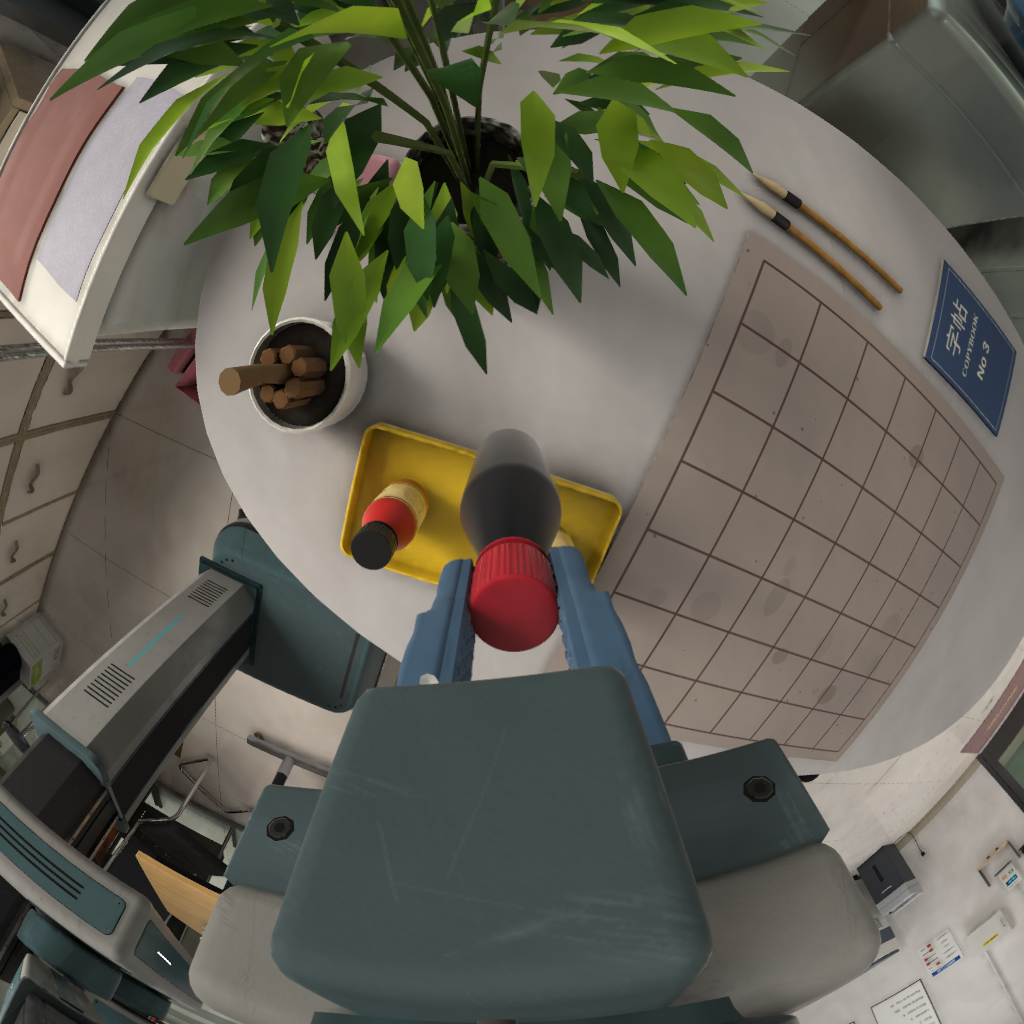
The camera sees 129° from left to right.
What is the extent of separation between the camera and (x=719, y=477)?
1.352ft

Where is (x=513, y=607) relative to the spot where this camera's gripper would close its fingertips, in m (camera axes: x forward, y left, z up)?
(-0.034, 0.000, -0.006)

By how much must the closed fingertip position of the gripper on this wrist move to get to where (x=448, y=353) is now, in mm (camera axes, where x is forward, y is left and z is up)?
(213, 56, 162)

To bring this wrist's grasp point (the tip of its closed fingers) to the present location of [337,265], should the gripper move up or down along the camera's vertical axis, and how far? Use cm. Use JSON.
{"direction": "up", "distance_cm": 9.2}

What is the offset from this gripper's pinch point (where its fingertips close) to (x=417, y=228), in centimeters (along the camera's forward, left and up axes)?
(-6.0, 2.7, 10.1)

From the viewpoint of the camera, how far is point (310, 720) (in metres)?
1.49

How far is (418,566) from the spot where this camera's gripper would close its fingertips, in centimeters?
28.5

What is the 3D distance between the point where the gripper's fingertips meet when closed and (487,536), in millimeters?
19

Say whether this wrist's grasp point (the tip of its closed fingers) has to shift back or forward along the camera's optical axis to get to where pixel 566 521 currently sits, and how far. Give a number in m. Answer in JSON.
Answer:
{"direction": "forward", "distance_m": 0.258}

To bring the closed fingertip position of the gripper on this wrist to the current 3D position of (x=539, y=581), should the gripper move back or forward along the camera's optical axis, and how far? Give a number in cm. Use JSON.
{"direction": "back", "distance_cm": 3.5}

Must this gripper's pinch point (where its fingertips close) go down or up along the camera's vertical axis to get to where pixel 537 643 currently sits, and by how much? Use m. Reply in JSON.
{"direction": "down", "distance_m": 0.018}

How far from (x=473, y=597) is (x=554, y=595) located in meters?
0.02

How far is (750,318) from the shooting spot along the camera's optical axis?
36.4cm

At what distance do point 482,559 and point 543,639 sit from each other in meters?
0.03

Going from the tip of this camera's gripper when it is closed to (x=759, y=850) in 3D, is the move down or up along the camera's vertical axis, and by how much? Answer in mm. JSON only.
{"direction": "down", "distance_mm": 18}

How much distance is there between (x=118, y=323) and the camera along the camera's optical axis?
1.091 feet

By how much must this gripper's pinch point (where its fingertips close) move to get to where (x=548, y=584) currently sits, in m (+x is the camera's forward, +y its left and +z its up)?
(-0.033, -0.010, 0.001)

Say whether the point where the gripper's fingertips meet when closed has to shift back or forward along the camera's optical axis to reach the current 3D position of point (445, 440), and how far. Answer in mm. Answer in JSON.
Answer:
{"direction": "forward", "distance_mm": 237}

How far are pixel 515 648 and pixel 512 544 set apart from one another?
35mm

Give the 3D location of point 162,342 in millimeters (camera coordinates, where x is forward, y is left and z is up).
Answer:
(853, 884, 428)
